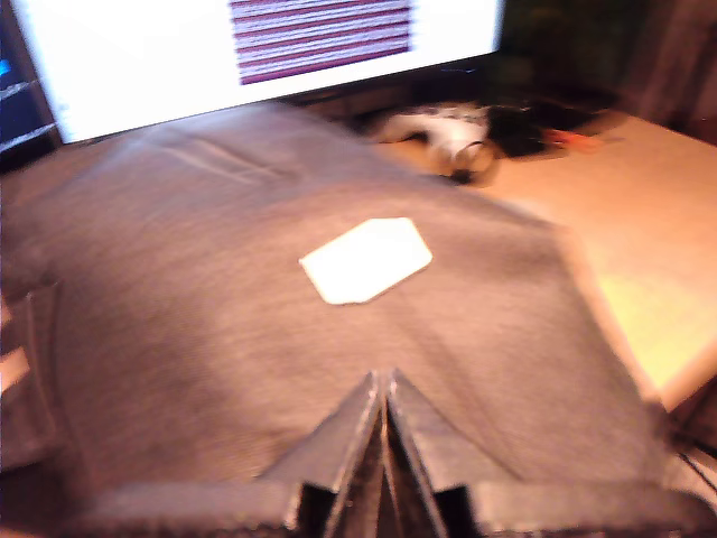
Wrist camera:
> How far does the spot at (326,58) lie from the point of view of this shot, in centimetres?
It's 61.1 cm away.
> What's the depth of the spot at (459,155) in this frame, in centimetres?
The camera is 70.5 cm from the spot at (459,155).
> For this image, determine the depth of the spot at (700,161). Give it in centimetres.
It's 74.4 cm away.
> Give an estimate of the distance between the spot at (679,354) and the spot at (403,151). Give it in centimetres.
They're about 45.4 cm apart.
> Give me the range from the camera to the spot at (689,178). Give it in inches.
The camera is 27.7 in from the spot at (689,178).
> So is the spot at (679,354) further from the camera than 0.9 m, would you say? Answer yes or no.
No.
